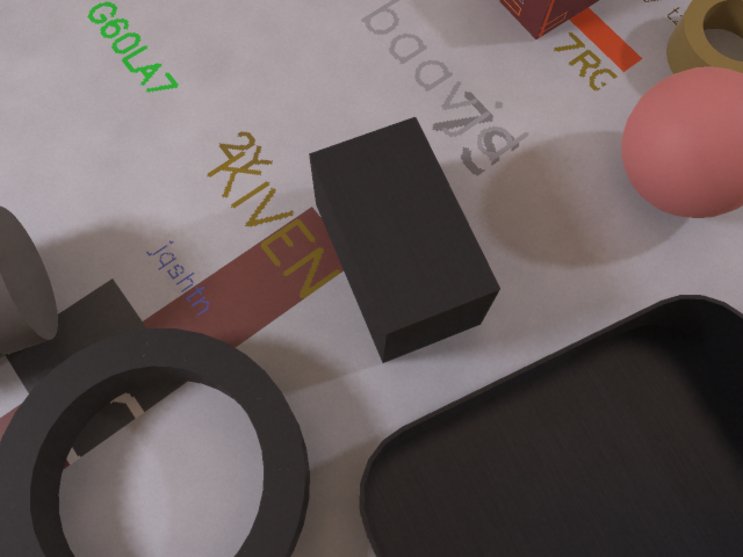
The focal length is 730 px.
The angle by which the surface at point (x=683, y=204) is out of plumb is 0 deg.
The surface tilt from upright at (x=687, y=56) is 0 deg.
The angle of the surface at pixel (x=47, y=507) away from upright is 0 deg.
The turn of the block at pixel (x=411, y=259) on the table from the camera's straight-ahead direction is 24 deg.
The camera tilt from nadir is 20 deg.
